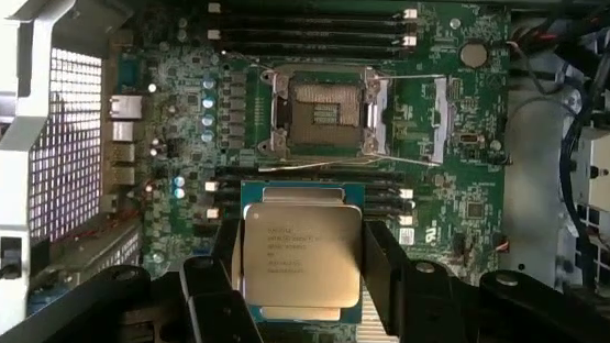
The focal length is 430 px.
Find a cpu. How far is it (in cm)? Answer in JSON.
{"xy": [302, 256], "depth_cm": 13.5}
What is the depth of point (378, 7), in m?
0.338
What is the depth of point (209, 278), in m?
0.096
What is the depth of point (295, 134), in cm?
34.1
